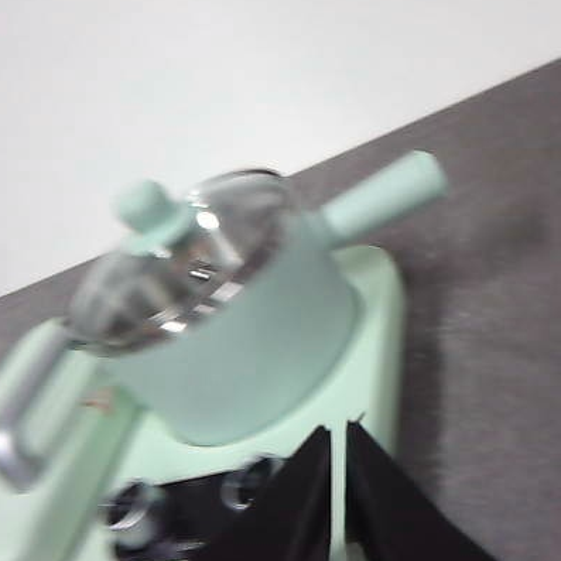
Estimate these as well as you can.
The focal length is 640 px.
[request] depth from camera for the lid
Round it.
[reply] It's 35 centimetres away.
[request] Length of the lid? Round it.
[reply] Probably 15 centimetres.
